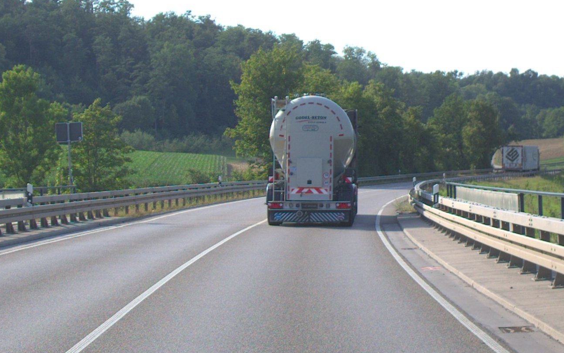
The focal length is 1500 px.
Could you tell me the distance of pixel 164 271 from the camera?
23416 mm

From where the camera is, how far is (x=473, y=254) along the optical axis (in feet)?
86.9

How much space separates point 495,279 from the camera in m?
20.9

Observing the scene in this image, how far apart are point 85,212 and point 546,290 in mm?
26104

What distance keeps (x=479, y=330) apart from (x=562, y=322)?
2.75ft

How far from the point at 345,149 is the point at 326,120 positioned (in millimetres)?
1051

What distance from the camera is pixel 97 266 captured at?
24.6 m

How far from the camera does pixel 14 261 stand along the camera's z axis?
25.1 m

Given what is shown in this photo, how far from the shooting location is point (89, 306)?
56.8 feet

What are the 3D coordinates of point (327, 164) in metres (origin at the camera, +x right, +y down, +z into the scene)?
(1.30, -0.35, 42.67)

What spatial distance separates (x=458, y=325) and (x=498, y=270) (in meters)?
7.08

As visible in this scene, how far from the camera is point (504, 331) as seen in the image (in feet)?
49.4

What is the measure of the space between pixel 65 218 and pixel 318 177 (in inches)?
288

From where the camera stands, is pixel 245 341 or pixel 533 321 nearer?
pixel 245 341

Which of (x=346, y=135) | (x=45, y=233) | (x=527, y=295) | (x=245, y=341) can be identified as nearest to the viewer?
(x=245, y=341)

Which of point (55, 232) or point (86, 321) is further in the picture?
point (55, 232)

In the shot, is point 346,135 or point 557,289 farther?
point 346,135

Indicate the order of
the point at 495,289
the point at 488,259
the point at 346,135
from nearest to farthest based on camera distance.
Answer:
1. the point at 495,289
2. the point at 488,259
3. the point at 346,135

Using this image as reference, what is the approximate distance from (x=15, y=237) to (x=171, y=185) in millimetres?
26392

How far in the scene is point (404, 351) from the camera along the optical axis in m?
13.2

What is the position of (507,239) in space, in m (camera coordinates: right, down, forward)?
(3.45, 0.96, 23.05)

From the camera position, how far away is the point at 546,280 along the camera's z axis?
19862 millimetres

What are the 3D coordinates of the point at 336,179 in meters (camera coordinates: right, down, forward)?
(1.56, 0.07, 42.44)
